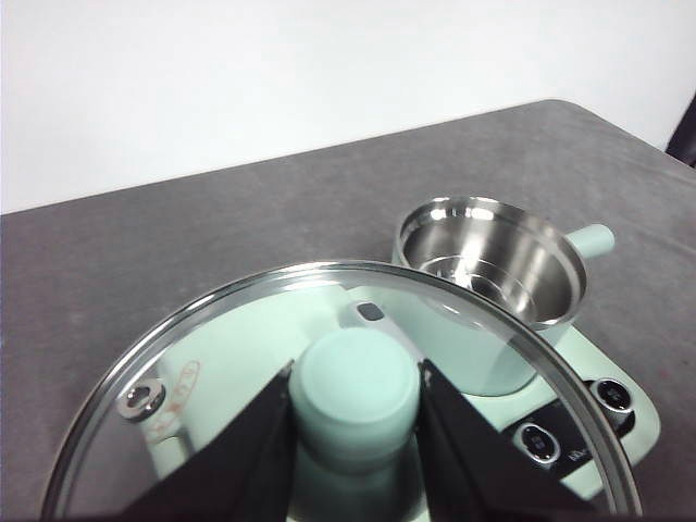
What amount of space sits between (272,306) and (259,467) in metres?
0.115

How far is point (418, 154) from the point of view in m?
0.788

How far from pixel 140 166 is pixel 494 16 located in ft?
1.926

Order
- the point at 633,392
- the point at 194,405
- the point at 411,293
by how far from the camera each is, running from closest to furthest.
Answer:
the point at 194,405 → the point at 411,293 → the point at 633,392

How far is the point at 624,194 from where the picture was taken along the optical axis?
771 mm

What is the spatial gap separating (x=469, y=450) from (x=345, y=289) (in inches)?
4.93

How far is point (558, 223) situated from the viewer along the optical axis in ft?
2.282

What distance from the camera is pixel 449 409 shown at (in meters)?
0.094

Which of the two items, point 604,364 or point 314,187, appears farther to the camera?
point 314,187

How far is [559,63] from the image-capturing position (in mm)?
953

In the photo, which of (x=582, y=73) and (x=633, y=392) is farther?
(x=582, y=73)

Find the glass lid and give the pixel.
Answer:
[218, 360]

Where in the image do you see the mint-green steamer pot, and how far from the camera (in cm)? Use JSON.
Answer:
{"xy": [488, 276], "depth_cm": 47.5}

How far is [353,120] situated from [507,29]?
0.307 metres

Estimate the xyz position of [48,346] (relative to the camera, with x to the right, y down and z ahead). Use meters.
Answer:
(-0.284, 0.078, 0.458)

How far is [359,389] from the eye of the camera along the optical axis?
0.105 metres

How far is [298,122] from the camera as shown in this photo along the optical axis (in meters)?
0.723

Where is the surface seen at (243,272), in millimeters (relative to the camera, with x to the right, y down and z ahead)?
(-127, 12, 554)

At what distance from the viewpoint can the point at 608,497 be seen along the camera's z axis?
140mm
